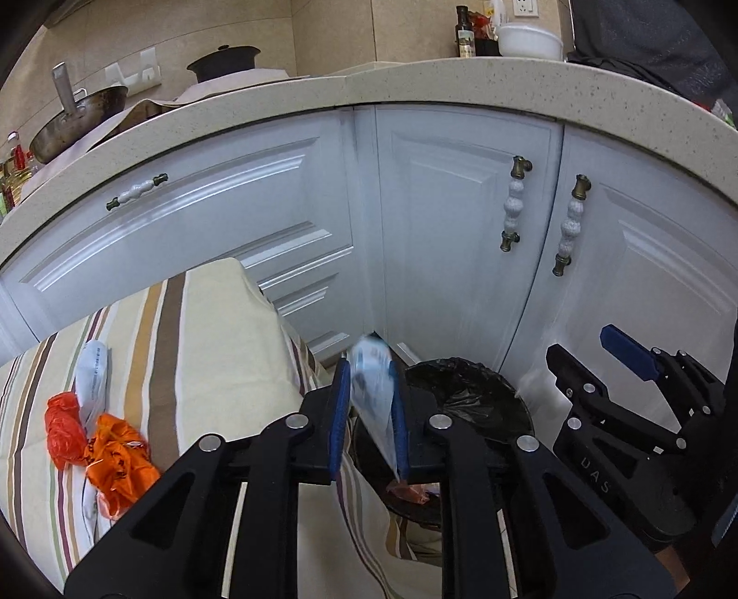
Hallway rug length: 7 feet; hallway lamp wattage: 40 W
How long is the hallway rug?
7 feet
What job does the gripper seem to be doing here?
It seems to be dropping a piece of trash into a bin.
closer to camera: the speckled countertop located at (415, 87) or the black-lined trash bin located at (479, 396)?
The speckled countertop is closer.
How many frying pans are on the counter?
There is one frying pan.
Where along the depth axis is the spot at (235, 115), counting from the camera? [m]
It's 0.344 meters away.
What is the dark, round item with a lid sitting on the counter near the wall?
It is a black cooking pot.
